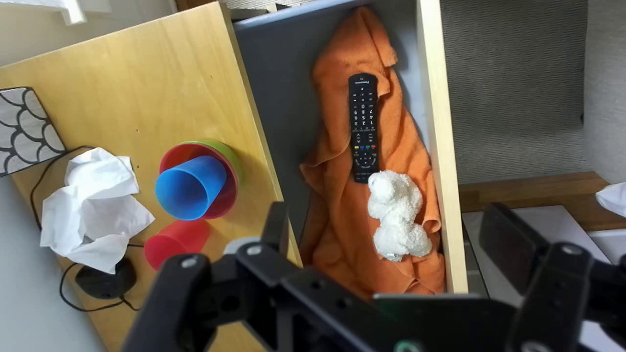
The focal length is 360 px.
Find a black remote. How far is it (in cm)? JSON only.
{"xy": [363, 127], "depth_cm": 67.8}
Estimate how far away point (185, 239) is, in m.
0.54
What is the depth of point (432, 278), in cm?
73.6
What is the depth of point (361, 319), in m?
0.08
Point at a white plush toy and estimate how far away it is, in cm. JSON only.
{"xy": [397, 214], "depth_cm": 66.0}
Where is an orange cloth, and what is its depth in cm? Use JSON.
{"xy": [337, 214], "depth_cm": 76.0}
